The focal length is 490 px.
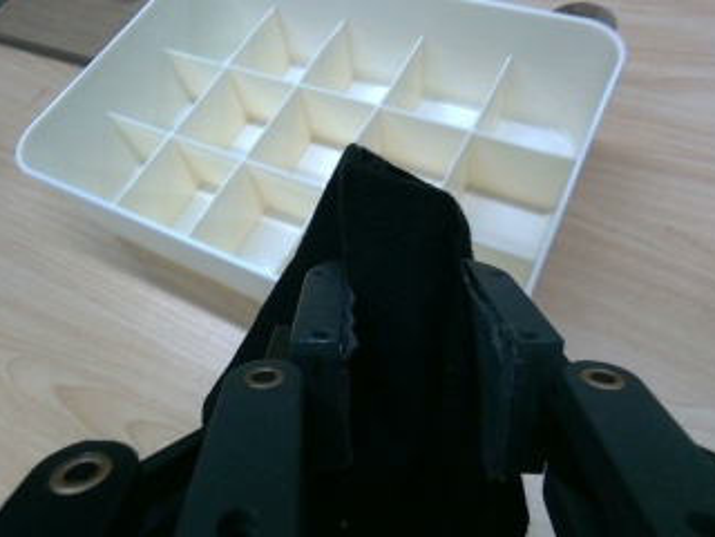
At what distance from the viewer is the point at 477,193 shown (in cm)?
30.0

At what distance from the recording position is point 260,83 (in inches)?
12.60

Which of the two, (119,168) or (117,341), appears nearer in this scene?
(117,341)

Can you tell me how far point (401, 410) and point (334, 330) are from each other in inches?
0.92

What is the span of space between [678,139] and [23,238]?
448 mm

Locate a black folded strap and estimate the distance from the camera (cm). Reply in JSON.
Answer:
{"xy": [396, 256], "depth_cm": 9.5}

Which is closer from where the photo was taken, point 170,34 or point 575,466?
point 575,466

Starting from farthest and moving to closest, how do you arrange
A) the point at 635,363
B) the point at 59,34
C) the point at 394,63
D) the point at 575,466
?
the point at 59,34, the point at 394,63, the point at 635,363, the point at 575,466

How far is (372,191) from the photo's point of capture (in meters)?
0.10

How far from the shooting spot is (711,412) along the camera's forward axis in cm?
22.8

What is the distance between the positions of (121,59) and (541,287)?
0.30 meters

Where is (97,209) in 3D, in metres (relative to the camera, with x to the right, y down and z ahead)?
(-0.141, -0.032, 0.263)

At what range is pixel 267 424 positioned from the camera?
0.06 m

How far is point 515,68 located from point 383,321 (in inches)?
9.96

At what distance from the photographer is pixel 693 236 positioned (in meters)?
0.27

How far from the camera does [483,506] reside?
0.282ft

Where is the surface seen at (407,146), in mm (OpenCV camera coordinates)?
(31, -75, 300)

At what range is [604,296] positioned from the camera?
26.2 cm
